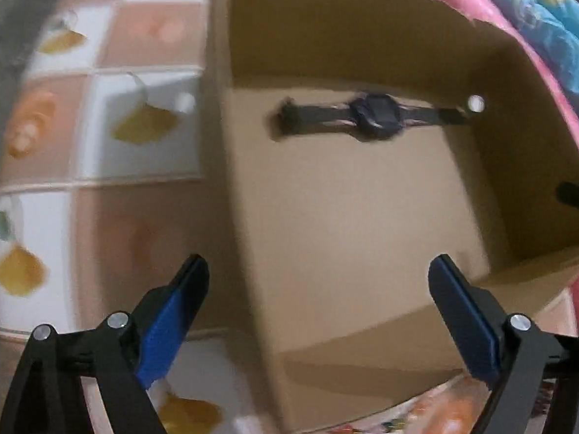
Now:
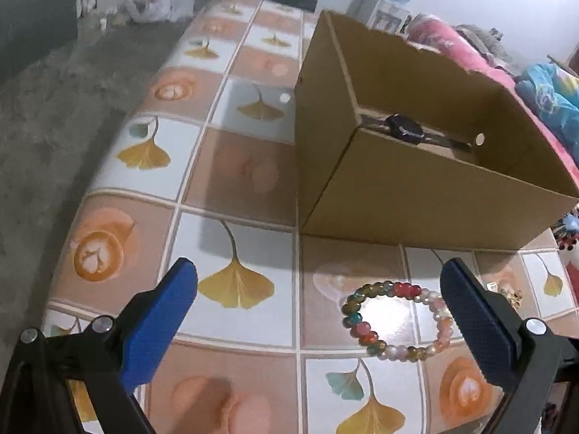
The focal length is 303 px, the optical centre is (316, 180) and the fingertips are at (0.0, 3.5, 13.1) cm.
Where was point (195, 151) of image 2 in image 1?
[69, 240]
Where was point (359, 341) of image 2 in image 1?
out of view
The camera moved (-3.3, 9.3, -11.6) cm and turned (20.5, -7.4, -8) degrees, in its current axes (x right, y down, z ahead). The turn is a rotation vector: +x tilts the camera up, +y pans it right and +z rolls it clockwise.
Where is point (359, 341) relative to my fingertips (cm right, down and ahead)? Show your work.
Same point in image 1: out of view, so can't triangulate
Depth: about 19.4 cm
Right of the camera: about 3.1 cm
Down from the camera: about 11.6 cm
Offset = (right, down, depth) - fingertips = (3.1, 11.6, 19.4) - (0.0, 3.5, 13.1) = (3.1, 8.1, 6.3) cm
Between the fingers? no
